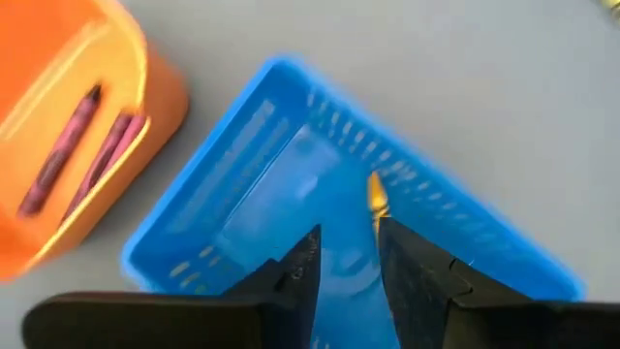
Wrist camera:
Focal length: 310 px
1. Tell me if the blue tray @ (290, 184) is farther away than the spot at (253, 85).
yep
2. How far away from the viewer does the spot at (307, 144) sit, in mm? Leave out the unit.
181
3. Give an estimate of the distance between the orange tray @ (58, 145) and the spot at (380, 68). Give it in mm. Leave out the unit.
194
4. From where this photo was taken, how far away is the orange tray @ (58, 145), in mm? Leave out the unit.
184
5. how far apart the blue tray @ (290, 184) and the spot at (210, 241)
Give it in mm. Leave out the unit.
56
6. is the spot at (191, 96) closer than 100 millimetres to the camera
nope
